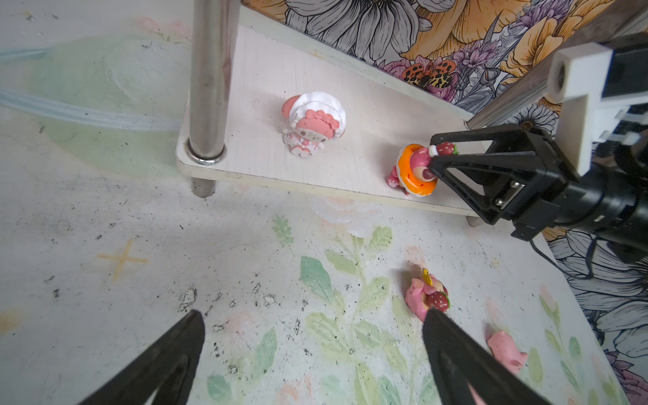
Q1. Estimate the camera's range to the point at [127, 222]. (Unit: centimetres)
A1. 19.7 cm

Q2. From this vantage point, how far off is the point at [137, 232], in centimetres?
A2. 19.7 cm

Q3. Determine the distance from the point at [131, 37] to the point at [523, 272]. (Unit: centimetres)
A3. 72.2 cm

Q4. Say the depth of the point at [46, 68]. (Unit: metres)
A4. 0.221 m

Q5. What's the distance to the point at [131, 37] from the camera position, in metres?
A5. 0.279 m

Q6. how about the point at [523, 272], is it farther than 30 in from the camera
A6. no

